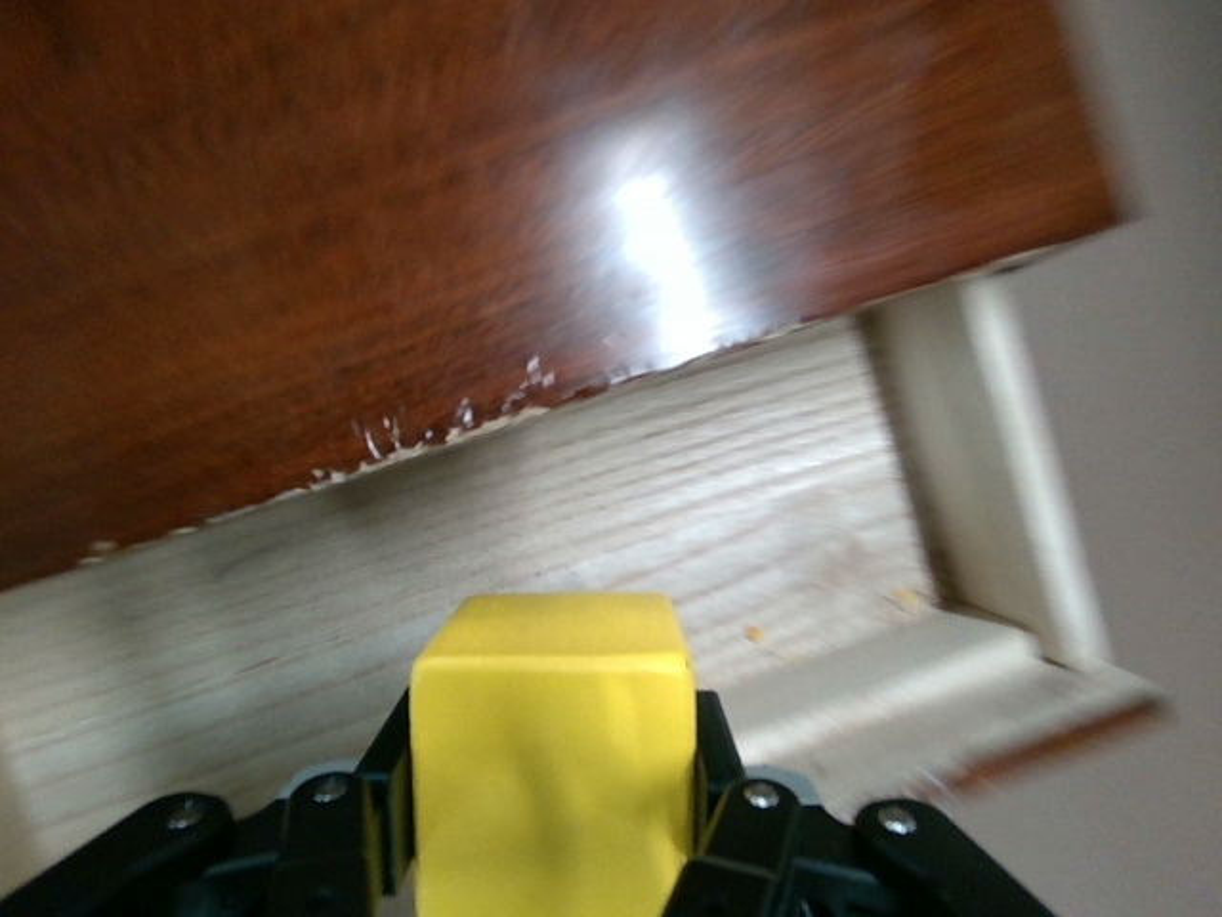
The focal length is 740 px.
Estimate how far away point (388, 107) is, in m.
0.148
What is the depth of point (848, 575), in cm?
24.9
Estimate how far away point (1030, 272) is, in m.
0.284
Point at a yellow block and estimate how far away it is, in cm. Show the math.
Position in the image: (554, 702)
Edge pixels: (413, 755), (694, 755)
Size in pixels = 694 - 413 = 281 px
Physical size: about 4.9 cm
Distance from the camera = focal length * physical size / size in pixels = 740 * 4.9 / 281 = 12.9 cm
